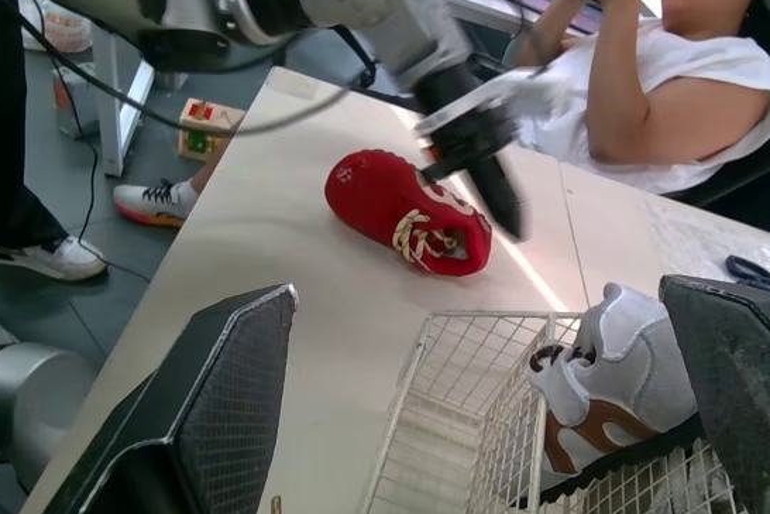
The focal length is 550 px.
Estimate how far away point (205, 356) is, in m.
0.069
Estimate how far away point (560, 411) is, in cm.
24.5
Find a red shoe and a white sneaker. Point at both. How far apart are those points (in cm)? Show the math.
Red shoe: pixel (375, 192), depth ≈ 48.9 cm
White sneaker: pixel (619, 394), depth ≈ 22.5 cm
Gap across the image ≈ 17.9 cm
Depth gap = 48.9 - 22.5 = 26.4 cm
Straight-line distance = √(gap across the image² + depth gap²) = √(17.9² + 26.4²) = 31.9 cm
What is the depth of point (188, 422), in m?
0.062
